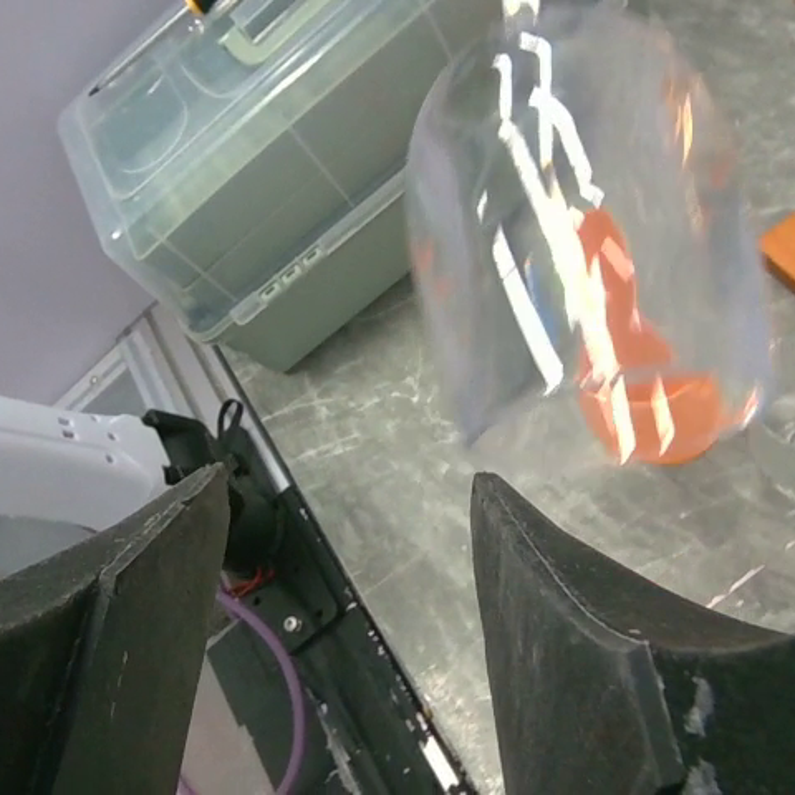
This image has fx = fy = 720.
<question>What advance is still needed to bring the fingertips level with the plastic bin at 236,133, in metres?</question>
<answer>Around 0.336 m to go.</answer>
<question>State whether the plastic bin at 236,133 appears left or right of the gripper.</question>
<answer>The answer is left.</answer>
